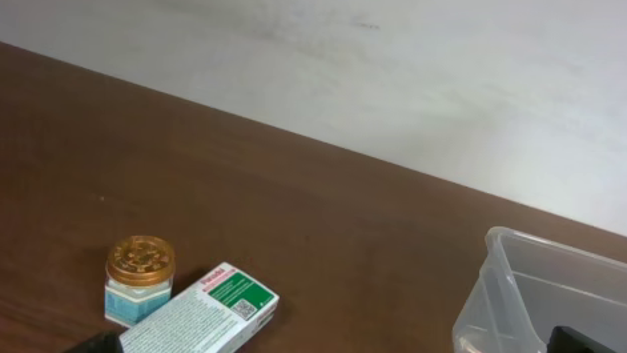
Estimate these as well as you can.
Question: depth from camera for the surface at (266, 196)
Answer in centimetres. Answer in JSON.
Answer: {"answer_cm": 47.0}

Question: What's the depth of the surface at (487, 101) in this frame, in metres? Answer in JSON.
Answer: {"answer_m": 0.582}

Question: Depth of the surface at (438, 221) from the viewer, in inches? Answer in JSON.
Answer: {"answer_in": 20.3}

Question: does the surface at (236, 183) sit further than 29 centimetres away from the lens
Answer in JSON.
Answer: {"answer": true}

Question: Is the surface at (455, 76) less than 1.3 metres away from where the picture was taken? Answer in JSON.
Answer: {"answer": true}

